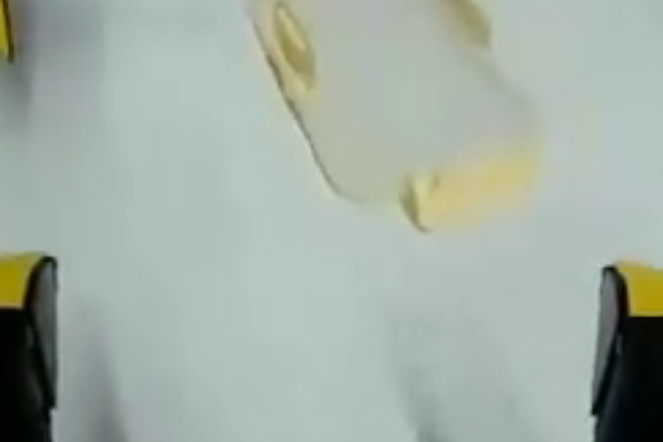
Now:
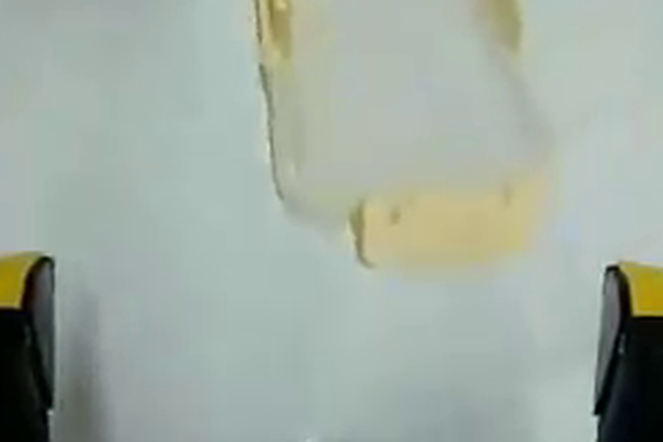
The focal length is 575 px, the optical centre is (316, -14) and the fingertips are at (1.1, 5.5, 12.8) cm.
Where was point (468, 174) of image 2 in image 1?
[479, 148]
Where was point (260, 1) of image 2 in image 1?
[272, 49]
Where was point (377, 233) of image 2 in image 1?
[426, 201]
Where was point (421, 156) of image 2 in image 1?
[438, 141]
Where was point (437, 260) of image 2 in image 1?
[475, 214]
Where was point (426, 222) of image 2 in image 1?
[460, 185]
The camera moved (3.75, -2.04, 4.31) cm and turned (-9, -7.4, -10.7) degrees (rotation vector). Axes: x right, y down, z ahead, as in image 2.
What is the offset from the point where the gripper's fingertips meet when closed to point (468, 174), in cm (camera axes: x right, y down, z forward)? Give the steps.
Match in image 1: (479, 148)
Lens distortion: large, but it mostly cancels out here
Corrected for the turn = (479, 148) rotated by (9, 7.4, 10.7) degrees = (529, 93)
Disparity in y = 93 - 174 = -81 px
Pixels from centre = 93 - (-14) = 107 px
Depth = (focal length * move down - pixels from centre * move ahead) / disparity = (575 * (-2.04) - 107 * 4.31) / (-81) = (-1173 - 461.17) / (-81) = -1634.17 / (-81) = 20.2 cm
Right of the camera ~ 5.7 cm
Down from the camera ~ 7.0 cm
From the fingertips = (right, down, depth) - fingertips = (5.7, 7.0, 20.2) - (1.1, 5.5, 12.8) = (4.6, 1.5, 7.4) cm
Would closing now pinch that exact spot? no
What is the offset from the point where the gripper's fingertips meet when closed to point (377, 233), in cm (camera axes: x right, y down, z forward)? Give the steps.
Match in image 1: (426, 201)
Lens distortion: large, but it mostly cancels out here
Corrected for the turn = (426, 201) rotated by (9, 7.4, 10.7) degrees = (464, 131)
Disparity in y = 131 - 233 = -102 px
Pixels from centre = 131 - (-14) = 145 px
Depth = (focal length * move down - pixels from centre * move ahead) / disparity = (575 * (-2.04) - 145 * 4.31) / (-102) = (-1173 - 624.95) / (-102) = -1797.95 / (-102) = 17.6 cm
Right of the camera ~ 2.0 cm
Down from the camera ~ 8.1 cm
From the fingertips = (right, down, depth) - fingertips = (2.0, 8.1, 17.6) - (1.1, 5.5, 12.8) = (0.9, 2.6, 4.8) cm
Would closing now pinch that exact spot? no
